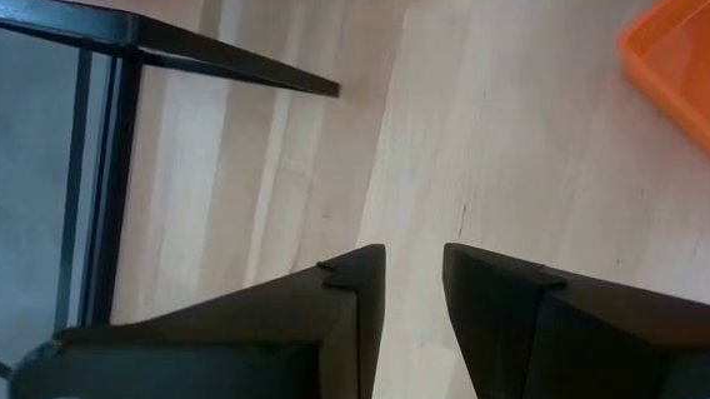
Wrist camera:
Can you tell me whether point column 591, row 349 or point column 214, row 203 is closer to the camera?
Point column 591, row 349 is nearer the lens.
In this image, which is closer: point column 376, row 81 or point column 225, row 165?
Point column 376, row 81 is the nearer one.
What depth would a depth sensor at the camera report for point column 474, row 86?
Close to 27.7 cm.
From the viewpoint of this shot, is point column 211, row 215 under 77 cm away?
Yep.
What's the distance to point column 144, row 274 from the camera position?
It's about 39.3 cm away.
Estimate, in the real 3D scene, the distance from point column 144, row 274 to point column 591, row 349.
41.7 cm
